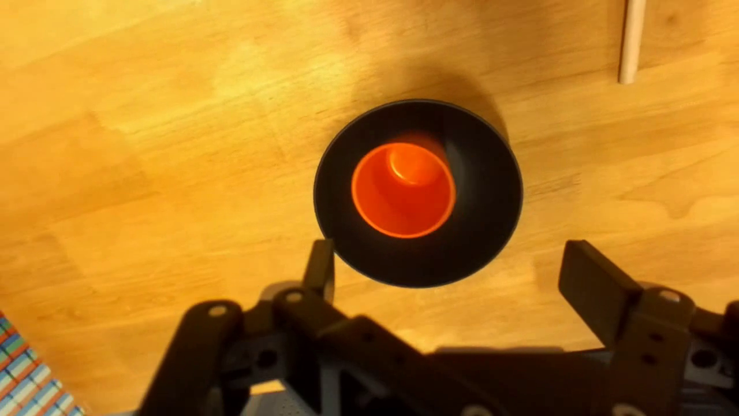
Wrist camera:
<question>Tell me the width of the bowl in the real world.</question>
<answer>approx. 173 millimeters</answer>
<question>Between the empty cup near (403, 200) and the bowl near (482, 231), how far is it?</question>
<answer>approx. 78 millimeters</answer>
